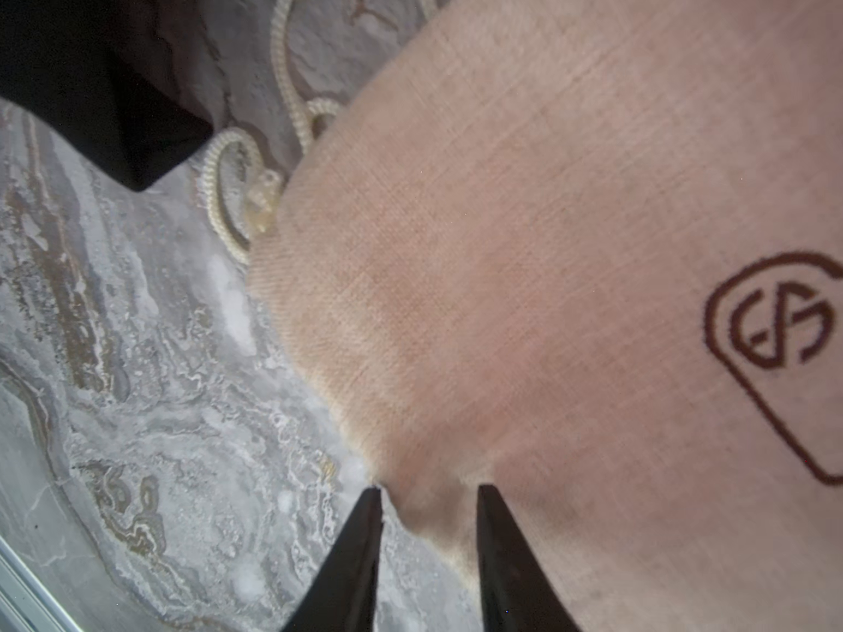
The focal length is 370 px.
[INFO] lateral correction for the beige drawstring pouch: right 1.6 in
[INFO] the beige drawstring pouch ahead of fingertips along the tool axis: 0.8 in
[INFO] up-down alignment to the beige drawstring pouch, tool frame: up 2.2 in
